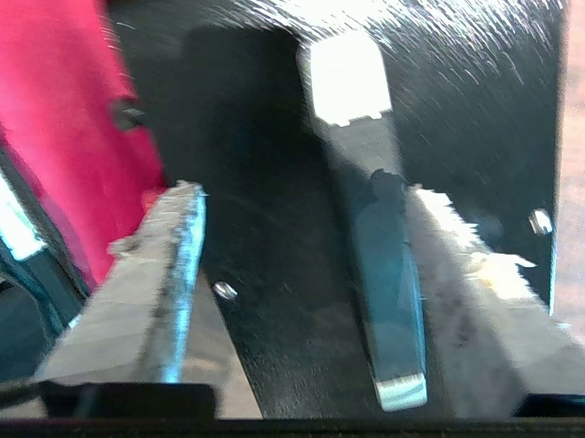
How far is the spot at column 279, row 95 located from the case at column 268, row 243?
I'd say 66 millimetres.

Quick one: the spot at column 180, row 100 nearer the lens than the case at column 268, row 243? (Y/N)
Y

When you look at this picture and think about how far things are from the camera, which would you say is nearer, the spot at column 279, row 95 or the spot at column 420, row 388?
The spot at column 279, row 95.

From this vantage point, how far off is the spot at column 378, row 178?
That's 158 millimetres.

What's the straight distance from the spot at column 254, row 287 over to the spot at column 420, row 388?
~104 millimetres

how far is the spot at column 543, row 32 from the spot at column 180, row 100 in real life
roughly 143 millimetres

